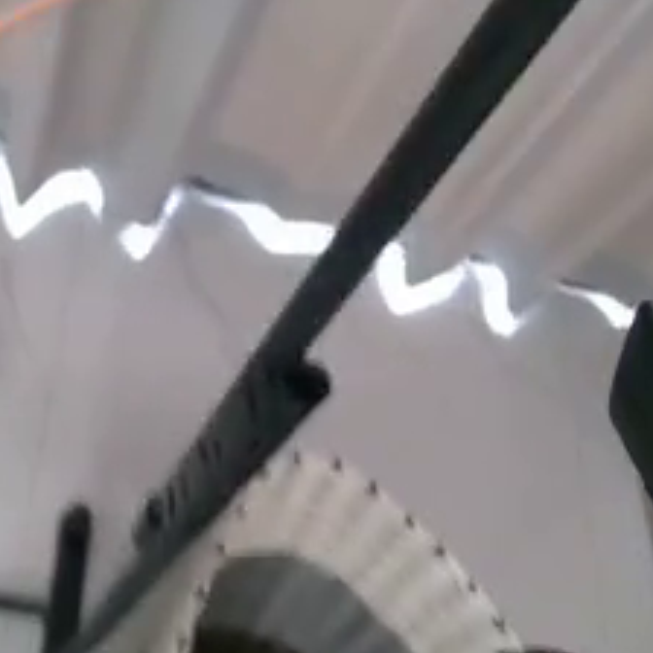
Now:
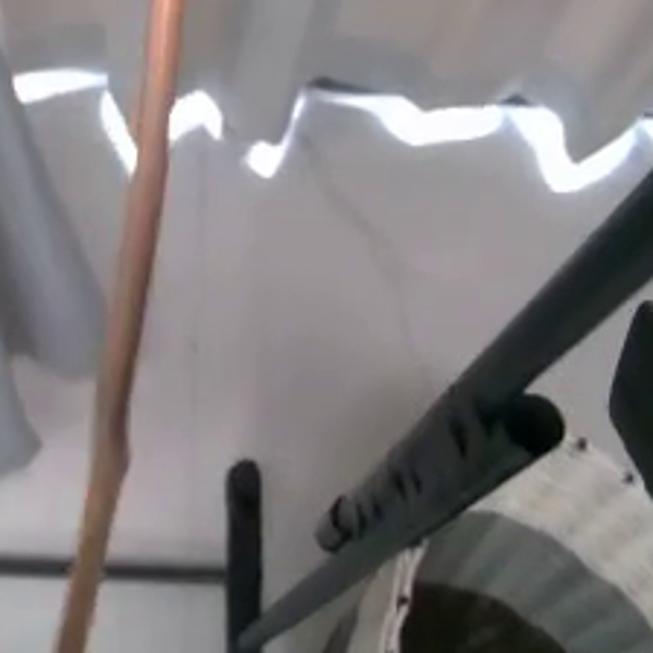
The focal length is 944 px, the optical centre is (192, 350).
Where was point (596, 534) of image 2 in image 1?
[380, 578]
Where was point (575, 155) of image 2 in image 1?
[411, 280]
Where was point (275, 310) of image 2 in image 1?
[127, 374]
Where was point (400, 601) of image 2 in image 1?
[198, 594]
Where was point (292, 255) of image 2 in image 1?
[150, 327]
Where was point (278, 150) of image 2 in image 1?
[150, 234]
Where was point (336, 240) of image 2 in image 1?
[192, 321]
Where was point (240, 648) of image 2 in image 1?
out of view
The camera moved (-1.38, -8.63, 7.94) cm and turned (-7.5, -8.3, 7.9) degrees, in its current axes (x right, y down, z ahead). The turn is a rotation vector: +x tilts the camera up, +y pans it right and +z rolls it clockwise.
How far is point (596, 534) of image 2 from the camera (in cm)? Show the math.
In image 1: (380, 578)
Lens distortion: small
Without the rotation = (380, 578) rotated by (7.5, 8.3, -7.9) degrees = (544, 420)
Disparity in y = 420 − 534 = -114 px
Pixels from centre = 420 − 350 = 70 px
Depth = (focal length × move down − pixels from centre × move ahead) / disparity = (944 × (-8.63) − 70 × 7.94) / (-114) = (-8146.72 − 555.8) / (-114) = -8702.52 / (-114) = 76.3 cm
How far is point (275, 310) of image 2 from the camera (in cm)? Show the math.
In image 1: (127, 374)
Lens distortion: small
Without the rotation = (127, 374) rotated by (7.5, 8.3, -7.9) degrees = (259, 250)
Disparity in y = 250 − 310 = -60 px
Pixels from centre = 250 − 350 = -100 px
Depth = (focal length × move down − pixels from centre × move ahead) / disparity = (944 × (-8.63) − (-100) × 7.94) / (-60) = (-8146.72 − (-794)) / (-60) = -7352.72 / (-60) = 122.5 cm
